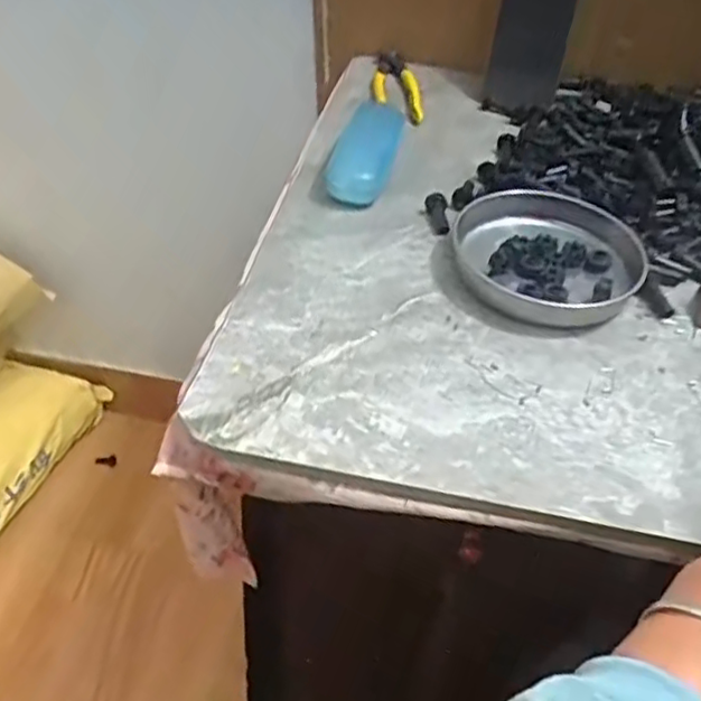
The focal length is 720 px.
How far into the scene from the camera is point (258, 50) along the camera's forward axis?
1.06m

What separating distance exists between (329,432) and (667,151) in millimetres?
466

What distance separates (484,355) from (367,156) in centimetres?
23.9

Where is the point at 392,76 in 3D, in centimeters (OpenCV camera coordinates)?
(5.0, -32.7, 85.6)

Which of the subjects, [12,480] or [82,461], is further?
[82,461]

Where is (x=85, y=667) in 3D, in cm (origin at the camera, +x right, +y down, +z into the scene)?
(-40.6, 48.7, 110.0)

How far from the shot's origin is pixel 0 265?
3.749ft

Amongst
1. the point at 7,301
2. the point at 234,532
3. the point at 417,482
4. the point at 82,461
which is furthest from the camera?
the point at 82,461

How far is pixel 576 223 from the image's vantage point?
60.3 centimetres

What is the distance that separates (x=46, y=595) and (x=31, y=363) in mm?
425

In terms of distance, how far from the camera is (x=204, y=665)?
1.02 m

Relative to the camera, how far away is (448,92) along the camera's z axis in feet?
2.76

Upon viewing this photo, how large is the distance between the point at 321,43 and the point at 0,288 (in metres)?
0.64

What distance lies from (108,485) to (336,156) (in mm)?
975

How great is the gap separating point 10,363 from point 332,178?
0.99 metres

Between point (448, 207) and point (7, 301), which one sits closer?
point (448, 207)

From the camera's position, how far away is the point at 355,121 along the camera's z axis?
709 mm

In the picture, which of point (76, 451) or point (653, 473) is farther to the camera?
point (76, 451)

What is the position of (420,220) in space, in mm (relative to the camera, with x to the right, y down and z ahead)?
(59, -111, 610)

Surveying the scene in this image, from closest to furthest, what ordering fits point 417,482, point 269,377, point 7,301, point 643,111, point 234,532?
point 417,482, point 269,377, point 234,532, point 643,111, point 7,301

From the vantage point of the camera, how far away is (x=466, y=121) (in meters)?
0.79

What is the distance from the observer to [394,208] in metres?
0.62

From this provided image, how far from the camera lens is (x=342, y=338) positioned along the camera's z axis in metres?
0.49
